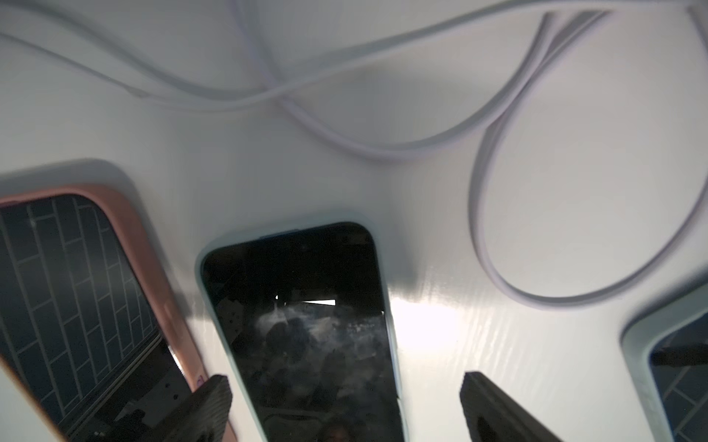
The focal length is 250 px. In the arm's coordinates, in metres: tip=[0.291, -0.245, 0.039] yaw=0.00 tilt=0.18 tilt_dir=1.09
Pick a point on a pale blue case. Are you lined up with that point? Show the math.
Pale blue case: pixel (299, 325)
Spot straight below the gripper: (346, 339)
Error right in the picture ≈ -0.020 m
Error up in the picture ≈ 0.008 m
Picture right, in the arm's axes = (cos(yaw), sin(yaw)) = (cos(0.00), sin(0.00)) = (1.000, 0.000)
Picture up, in the arm's axes = (-sin(yaw), cos(yaw)) = (0.000, 1.000)
Move = error right × picture right + error up × picture up = -0.020 × (1.000, 0.000) + 0.008 × (0.000, 1.000) = (-0.020, 0.008) m
Goal = tip + move = (0.291, -0.245) + (-0.020, 0.008) = (0.271, -0.237) m
Distance to move = √((-0.020)² + 0.008²) = 0.022 m
Lined up (within 0.02 m)? 0.022 ≥ 0.02, so no
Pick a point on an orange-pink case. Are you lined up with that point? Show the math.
Orange-pink case: pixel (76, 305)
Spot straight below the gripper: (346, 339)
Error right in the picture ≈ -0.103 m
Error up in the picture ≈ 0.023 m
Picture right, in the arm's axes = (cos(yaw), sin(yaw)) = (cos(0.00), sin(0.00)) = (1.000, 0.000)
Picture up, in the arm's axes = (-sin(yaw), cos(yaw)) = (0.000, 1.000)
Move = error right × picture right + error up × picture up = -0.103 × (1.000, 0.000) + 0.023 × (0.000, 1.000) = (-0.103, 0.023) m
Goal = tip + move = (0.291, -0.245) + (-0.103, 0.023) = (0.188, -0.222) m
Distance to move = √((-0.103)² + 0.023²) = 0.106 m
Lined up (within 0.02 m)? 0.106 ≥ 0.02, so no
